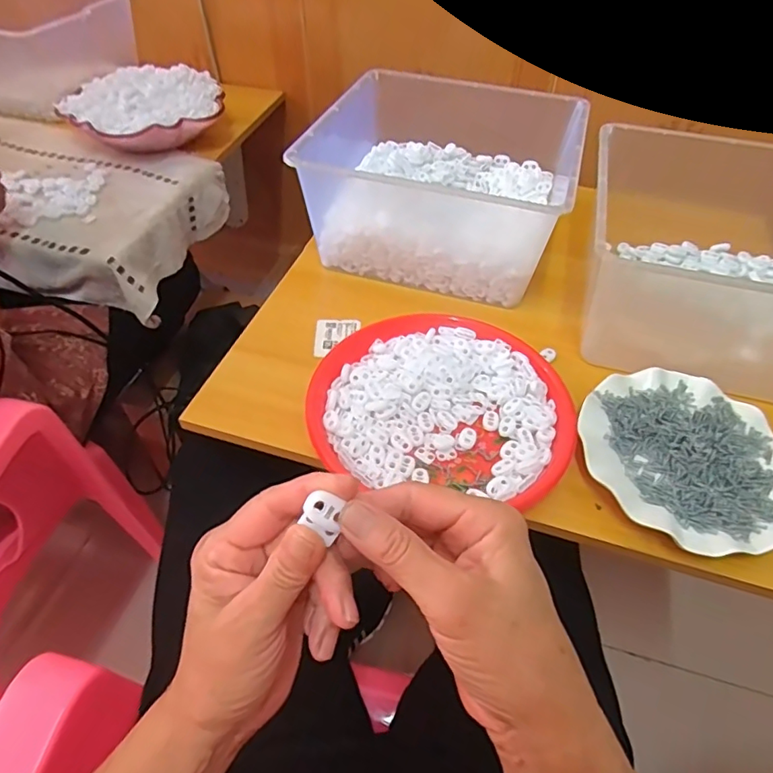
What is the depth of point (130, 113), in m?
0.81
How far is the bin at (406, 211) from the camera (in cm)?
64.0
